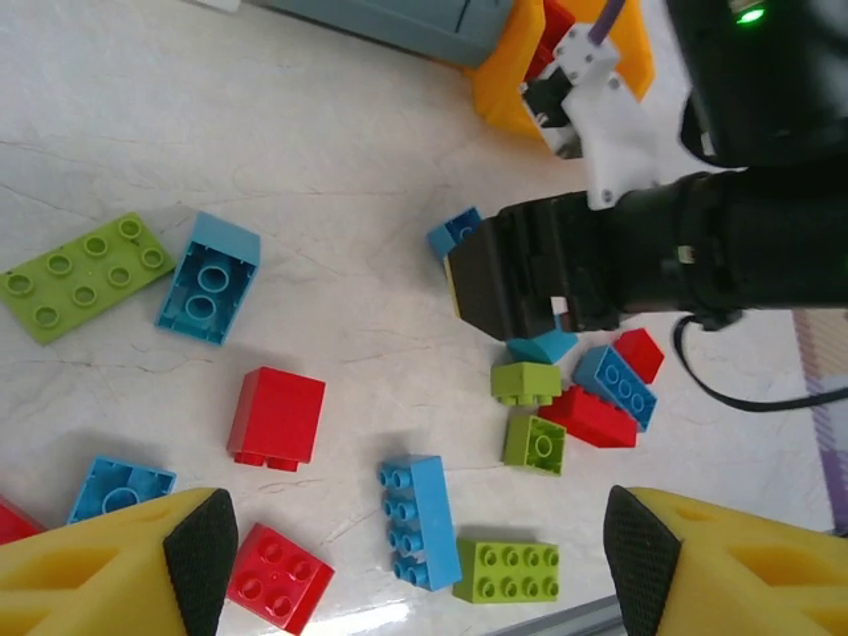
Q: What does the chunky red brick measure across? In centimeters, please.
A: roughly 3.9 centimeters
